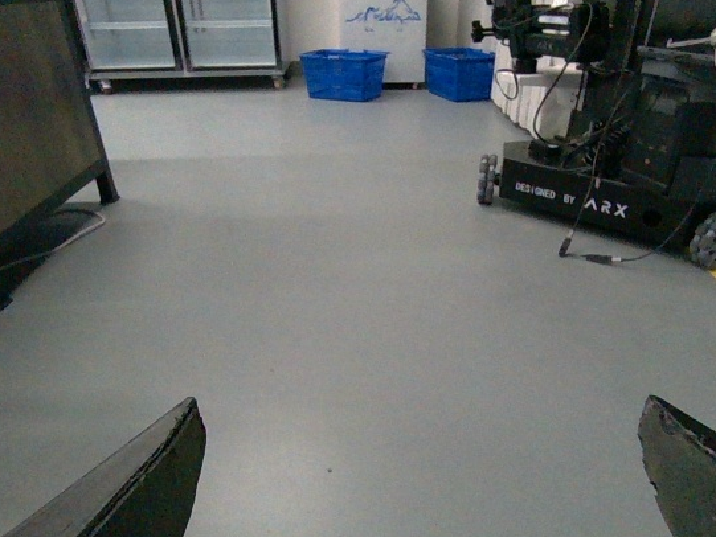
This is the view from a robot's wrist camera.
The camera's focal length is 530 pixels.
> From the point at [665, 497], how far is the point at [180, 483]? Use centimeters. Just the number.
8.4
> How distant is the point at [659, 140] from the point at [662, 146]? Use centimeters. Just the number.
1.5
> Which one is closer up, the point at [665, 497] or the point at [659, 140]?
point at [665, 497]
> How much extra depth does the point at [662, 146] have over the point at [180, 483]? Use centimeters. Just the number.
110.4
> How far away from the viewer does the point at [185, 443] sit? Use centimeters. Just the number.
9.0
